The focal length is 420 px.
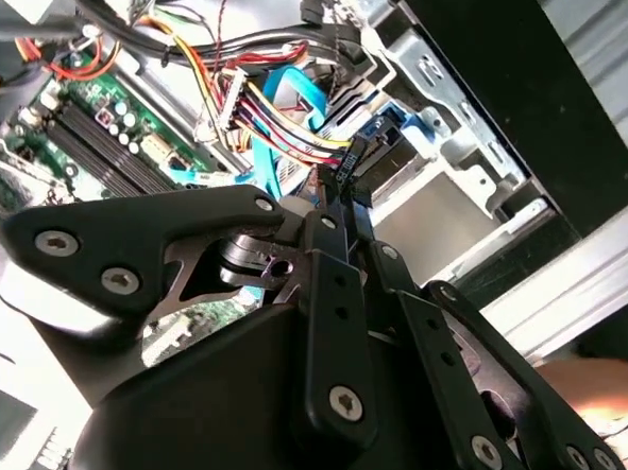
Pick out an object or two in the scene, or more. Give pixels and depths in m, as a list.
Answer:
- narrow point (341, 183): 0.157 m

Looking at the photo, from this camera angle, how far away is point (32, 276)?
0.208 feet

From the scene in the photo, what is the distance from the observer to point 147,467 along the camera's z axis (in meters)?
0.05

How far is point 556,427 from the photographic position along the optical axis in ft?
0.28

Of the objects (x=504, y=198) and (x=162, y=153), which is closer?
(x=504, y=198)

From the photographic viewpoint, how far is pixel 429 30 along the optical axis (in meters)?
0.15

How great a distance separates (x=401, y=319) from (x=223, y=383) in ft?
0.15

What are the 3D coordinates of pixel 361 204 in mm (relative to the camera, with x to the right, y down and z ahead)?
(17, -11, 151)

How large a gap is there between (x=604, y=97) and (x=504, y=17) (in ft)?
0.83

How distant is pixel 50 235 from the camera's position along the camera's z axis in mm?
71

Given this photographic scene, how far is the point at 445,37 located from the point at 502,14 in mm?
21

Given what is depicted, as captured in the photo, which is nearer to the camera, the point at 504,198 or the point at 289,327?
the point at 289,327

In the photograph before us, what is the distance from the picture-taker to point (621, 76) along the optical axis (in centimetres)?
33.0

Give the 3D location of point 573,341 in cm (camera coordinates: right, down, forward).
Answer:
(29.7, 12.2, 48.0)

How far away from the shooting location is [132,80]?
0.31 m

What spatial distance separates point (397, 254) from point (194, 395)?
0.08m

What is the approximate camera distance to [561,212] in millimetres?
184

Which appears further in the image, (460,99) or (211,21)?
(211,21)
